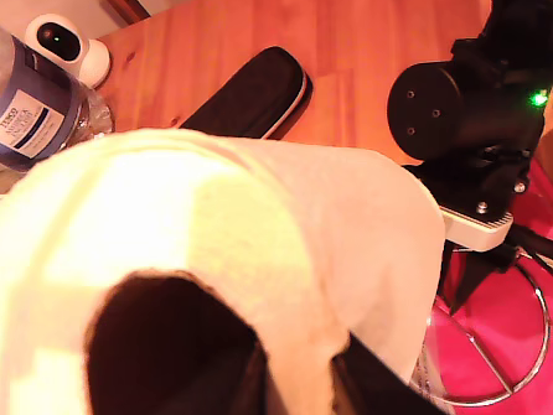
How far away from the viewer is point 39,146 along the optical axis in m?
0.725

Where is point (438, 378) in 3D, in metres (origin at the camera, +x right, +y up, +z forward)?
(0.140, -0.148, 0.484)

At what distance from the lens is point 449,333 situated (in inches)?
19.34

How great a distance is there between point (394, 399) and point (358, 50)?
598mm

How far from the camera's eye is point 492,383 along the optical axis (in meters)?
0.461

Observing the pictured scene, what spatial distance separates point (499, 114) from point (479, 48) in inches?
1.82

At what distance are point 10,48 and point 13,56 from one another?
0.033 ft

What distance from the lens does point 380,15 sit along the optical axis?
64.8 centimetres

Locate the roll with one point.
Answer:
[182, 283]

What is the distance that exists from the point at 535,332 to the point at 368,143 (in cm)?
24.7

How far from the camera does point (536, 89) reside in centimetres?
36.2

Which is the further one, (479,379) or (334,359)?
(479,379)

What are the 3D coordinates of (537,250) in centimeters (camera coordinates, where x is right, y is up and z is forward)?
(19.2, -3.2, 41.5)

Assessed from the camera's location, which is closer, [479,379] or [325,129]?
[479,379]

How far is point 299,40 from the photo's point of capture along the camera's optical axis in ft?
2.290

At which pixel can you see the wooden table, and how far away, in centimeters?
(367, 10), 66.0 centimeters

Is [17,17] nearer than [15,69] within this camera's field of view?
No

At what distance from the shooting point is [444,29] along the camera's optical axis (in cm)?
59.8

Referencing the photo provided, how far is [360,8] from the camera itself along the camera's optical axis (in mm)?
667
